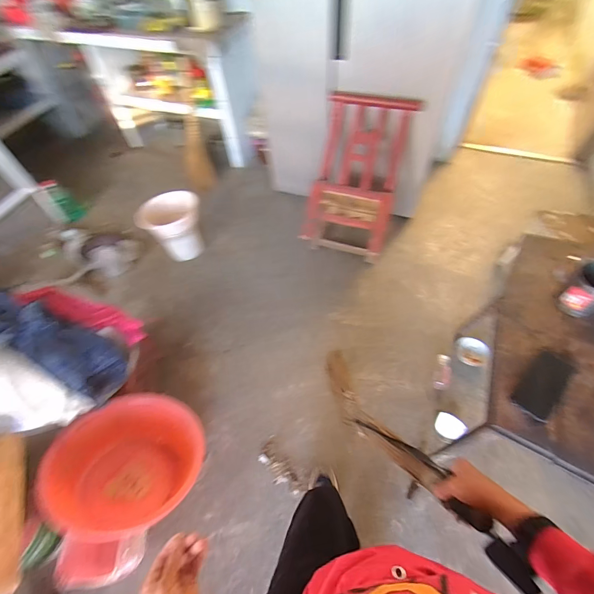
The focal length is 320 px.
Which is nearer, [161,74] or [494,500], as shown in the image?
[494,500]

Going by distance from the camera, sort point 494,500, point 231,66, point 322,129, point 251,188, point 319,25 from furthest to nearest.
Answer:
point 251,188, point 231,66, point 322,129, point 319,25, point 494,500

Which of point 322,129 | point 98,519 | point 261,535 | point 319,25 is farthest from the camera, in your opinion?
point 322,129

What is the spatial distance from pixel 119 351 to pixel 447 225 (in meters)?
1.82

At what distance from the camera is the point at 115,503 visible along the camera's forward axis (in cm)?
104.0

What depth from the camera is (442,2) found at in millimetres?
1112

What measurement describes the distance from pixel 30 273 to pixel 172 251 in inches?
34.51

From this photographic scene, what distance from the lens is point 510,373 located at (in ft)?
2.34

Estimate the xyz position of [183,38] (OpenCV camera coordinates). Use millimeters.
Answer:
(-615, -1403, 1731)

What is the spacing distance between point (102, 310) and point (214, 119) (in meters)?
1.48

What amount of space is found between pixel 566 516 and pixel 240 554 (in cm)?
109.8

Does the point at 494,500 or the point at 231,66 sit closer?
the point at 494,500

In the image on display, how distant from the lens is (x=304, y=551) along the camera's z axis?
0.54 m

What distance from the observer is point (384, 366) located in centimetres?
140.0

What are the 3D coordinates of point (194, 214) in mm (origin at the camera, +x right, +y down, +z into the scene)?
(-539, -434, 1686)

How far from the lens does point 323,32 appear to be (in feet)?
4.23

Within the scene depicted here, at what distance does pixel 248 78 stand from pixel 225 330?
5.250 feet

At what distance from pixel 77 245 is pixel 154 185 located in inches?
22.57

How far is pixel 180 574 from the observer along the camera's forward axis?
1.504 feet

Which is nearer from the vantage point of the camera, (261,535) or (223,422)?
(261,535)

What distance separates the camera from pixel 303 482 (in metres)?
1.18

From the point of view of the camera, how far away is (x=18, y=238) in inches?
70.91

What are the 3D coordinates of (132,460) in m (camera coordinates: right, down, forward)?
(-0.582, 0.578, 1.128)
